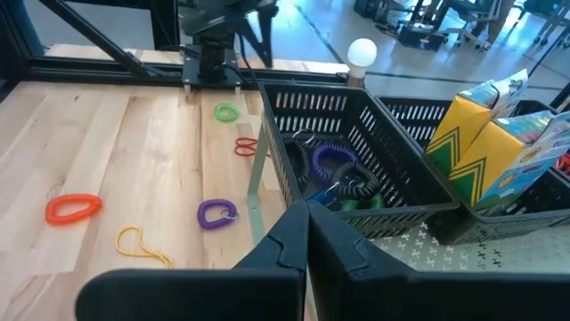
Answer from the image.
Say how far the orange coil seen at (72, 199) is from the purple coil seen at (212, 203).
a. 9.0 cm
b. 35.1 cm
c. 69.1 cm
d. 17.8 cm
d. 17.8 cm
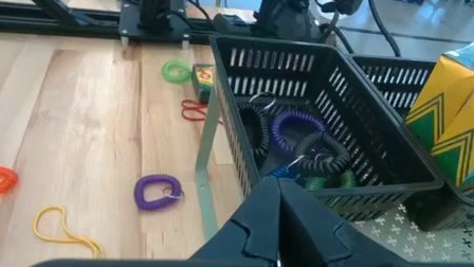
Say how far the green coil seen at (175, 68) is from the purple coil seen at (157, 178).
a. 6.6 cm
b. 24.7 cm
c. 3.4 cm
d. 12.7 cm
b. 24.7 cm
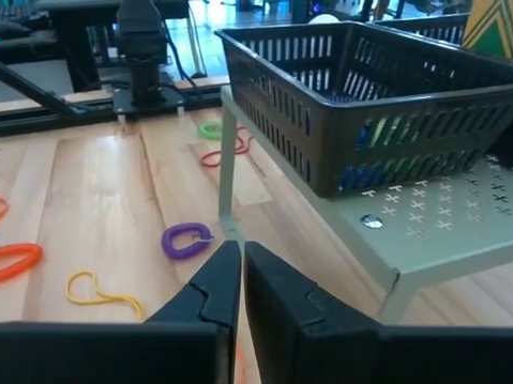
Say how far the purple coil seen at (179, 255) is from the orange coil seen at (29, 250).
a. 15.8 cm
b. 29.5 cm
a. 15.8 cm
